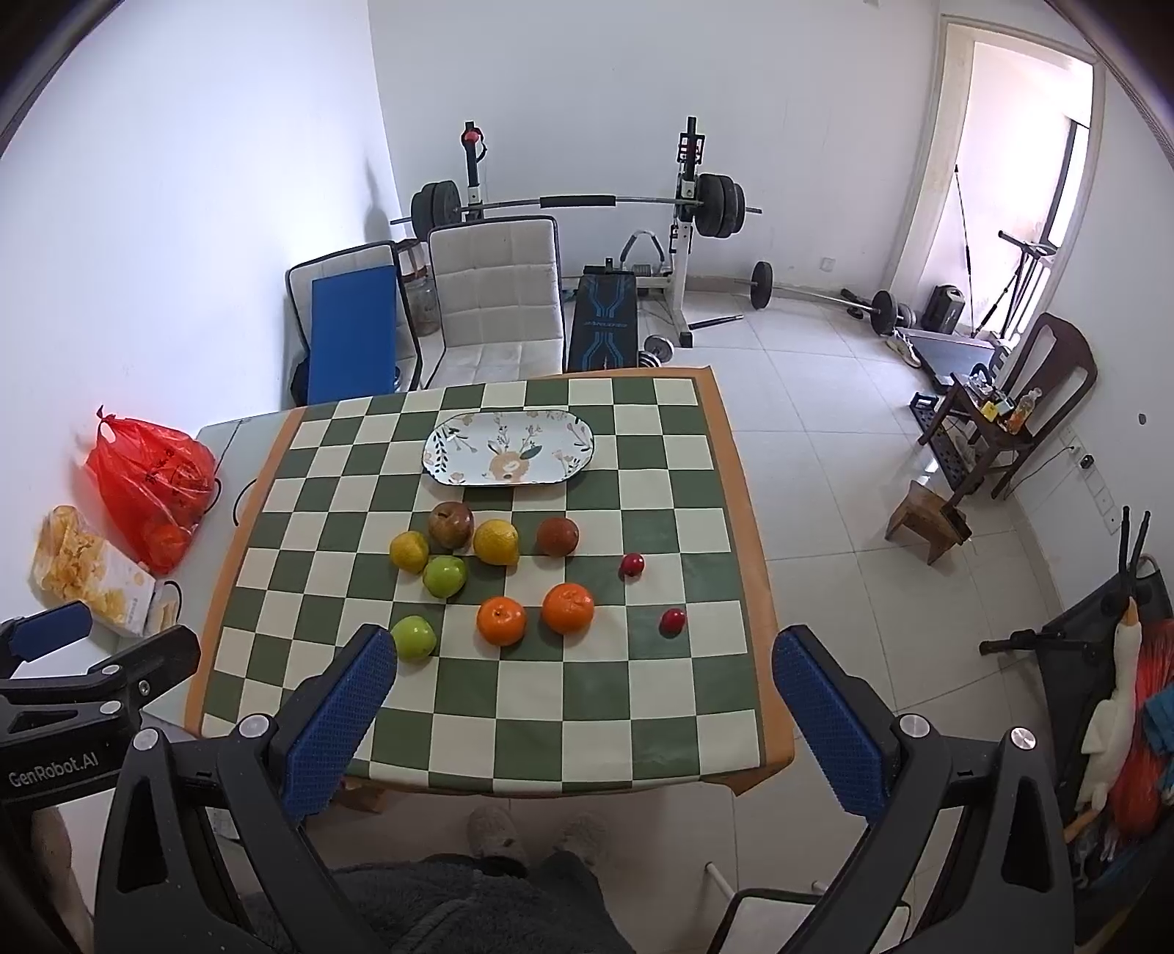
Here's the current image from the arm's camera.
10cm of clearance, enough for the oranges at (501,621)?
yes
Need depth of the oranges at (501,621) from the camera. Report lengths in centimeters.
52.4cm
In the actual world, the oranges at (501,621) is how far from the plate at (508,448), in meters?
0.313m
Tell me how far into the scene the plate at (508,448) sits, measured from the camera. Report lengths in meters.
0.736m
